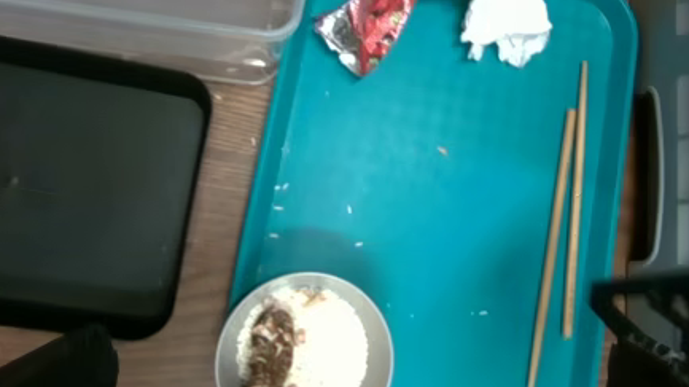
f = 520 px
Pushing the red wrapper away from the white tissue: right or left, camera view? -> Left.
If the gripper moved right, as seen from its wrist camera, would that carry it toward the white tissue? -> Yes.
